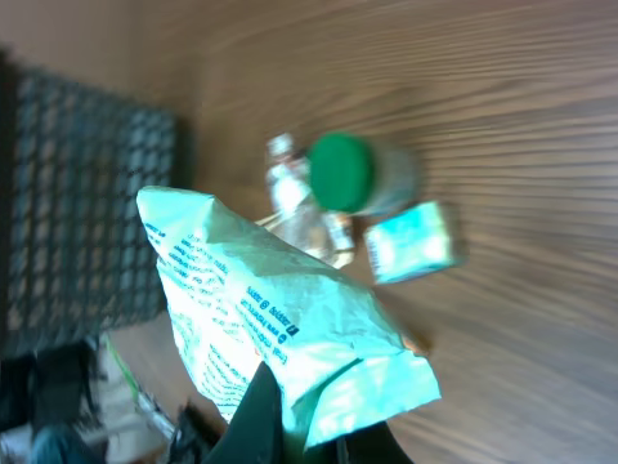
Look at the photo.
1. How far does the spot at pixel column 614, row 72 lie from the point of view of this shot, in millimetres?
264
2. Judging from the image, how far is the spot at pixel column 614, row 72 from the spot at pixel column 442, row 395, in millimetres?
272
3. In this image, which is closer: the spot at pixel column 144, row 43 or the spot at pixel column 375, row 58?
spot at pixel column 375, row 58
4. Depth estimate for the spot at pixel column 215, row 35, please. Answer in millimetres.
655
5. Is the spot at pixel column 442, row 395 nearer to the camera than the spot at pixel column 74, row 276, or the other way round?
spot at pixel column 442, row 395
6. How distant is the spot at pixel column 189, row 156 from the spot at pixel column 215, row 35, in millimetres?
194
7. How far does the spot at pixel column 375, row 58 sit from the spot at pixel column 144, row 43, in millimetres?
657
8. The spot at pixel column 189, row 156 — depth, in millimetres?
692
